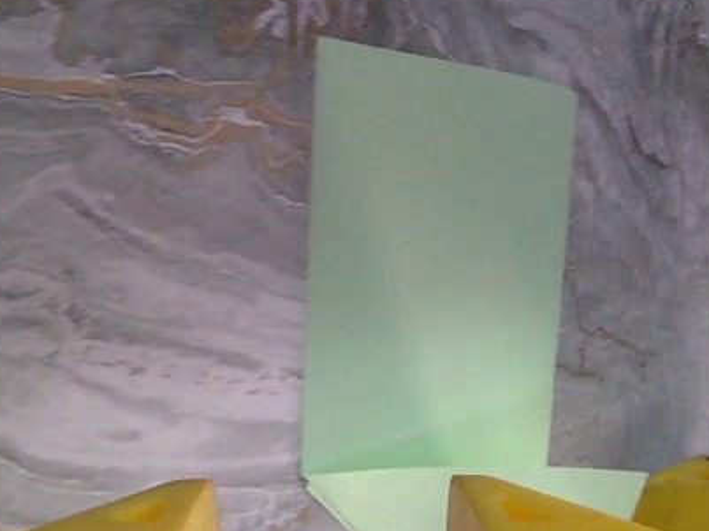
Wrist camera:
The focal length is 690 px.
nearer item, the surface at column 162, row 461 vs the paper plane @ column 435, row 255 = the surface at column 162, row 461
true distance the paper plane @ column 435, row 255 to the surface at column 169, row 116 = 3.3 inches
point-to-point distance the surface at column 521, row 400–the surface at column 162, row 461 = 5.0 inches
the surface at column 607, row 155 z-depth = 9.8 inches
Euclidean distance the surface at column 445, row 166 to the surface at column 651, row 391 = 6.5 inches
distance from camera to the surface at column 445, row 166 = 7.3 inches
camera distance difference the surface at column 651, row 391 vs the surface at column 169, row 116 = 6.4 inches
estimated 3D distance, the surface at column 576, row 157 to the surface at column 607, row 155 = 0.9 inches
